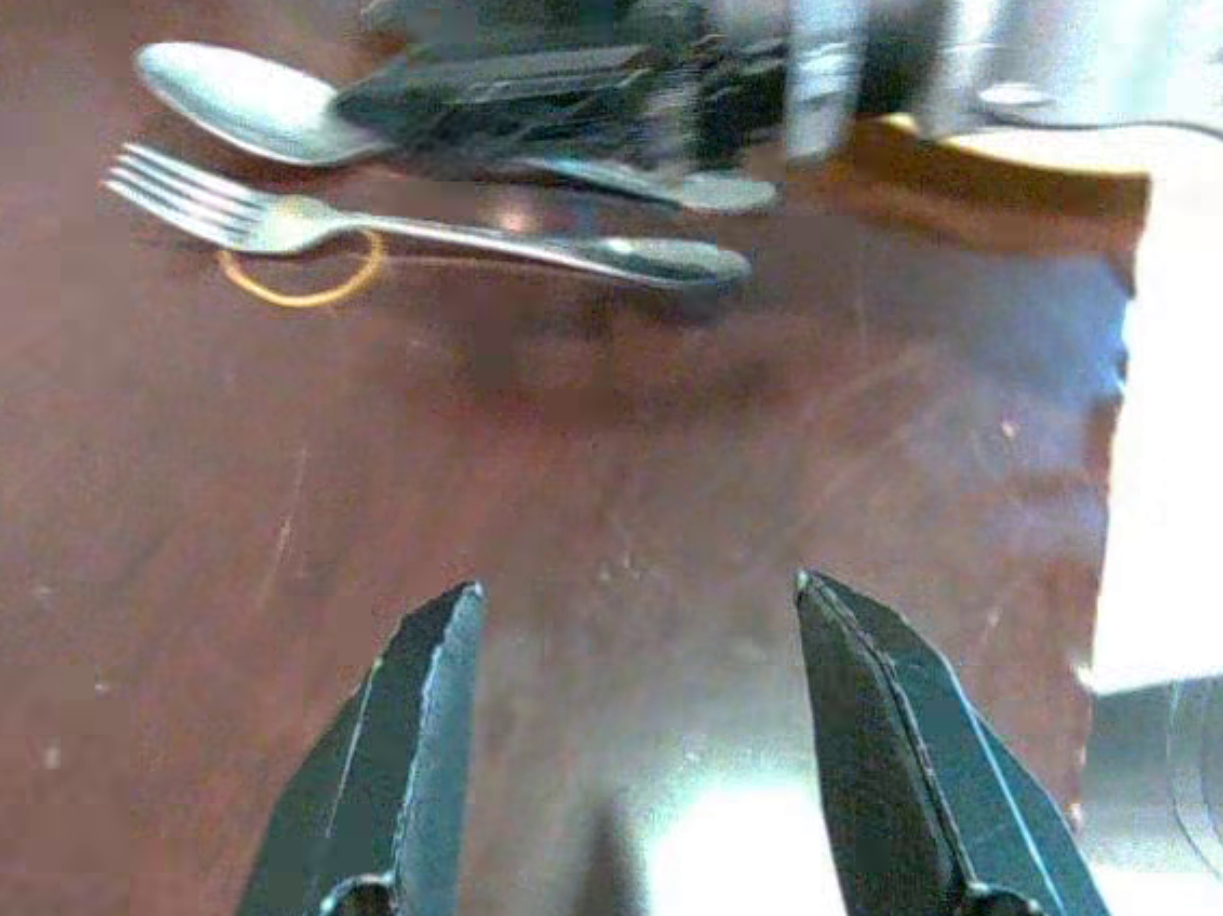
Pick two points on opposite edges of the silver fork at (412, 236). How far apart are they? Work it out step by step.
True span: about 17.6 cm
Opposite edges: (104, 183), (702, 287)
Apparent span = sqrt((702 - 104)^2 + (287 - 183)^2) = 607 px
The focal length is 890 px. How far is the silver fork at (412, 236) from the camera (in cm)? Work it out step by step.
Depth = focal length * true span / apparent span = 890 * 17.6 / 607 = 25.8 cm
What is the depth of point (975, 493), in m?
0.20
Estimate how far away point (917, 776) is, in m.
0.07
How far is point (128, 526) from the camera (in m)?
0.19
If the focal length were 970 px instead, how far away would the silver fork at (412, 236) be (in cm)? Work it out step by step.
Depth = focal length * true span / apparent span = 970 * 17.6 / 607 = 28.1 cm
